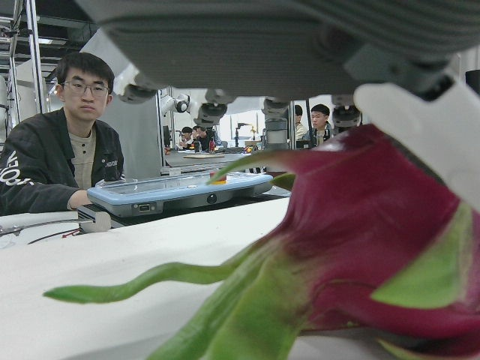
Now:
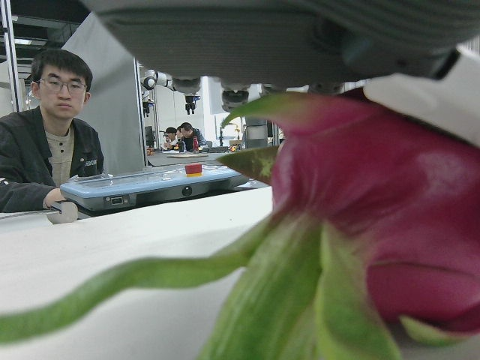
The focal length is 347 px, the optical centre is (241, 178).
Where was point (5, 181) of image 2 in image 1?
[31, 182]
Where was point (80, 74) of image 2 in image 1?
[103, 77]
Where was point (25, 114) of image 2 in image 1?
[50, 115]
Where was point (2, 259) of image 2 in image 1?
[45, 271]
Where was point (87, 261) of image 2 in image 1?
[128, 276]
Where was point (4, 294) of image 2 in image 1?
[55, 310]
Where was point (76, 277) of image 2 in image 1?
hidden
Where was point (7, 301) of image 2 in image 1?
[59, 319]
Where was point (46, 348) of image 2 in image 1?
out of view
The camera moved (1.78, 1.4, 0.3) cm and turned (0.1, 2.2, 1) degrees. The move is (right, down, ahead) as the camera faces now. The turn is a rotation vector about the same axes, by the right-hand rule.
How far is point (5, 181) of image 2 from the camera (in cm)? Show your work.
Match in image 1: (31, 182)
Lens distortion: small
Corrected for the turn = (31, 182) rotated by (-0.1, -2.2, -1) degrees = (12, 187)
Parallax in x = 12 - 5 = 7 px, too small to triangulate
Depth: about 98.7 cm
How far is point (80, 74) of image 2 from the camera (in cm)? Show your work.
Match in image 1: (103, 77)
Lens distortion: small
Corrected for the turn = (103, 77) rotated by (-0.1, -2.2, -1) degrees = (86, 79)
Parallax in x = 86 - 80 = 6 px, too small to triangulate
Depth: about 122.2 cm
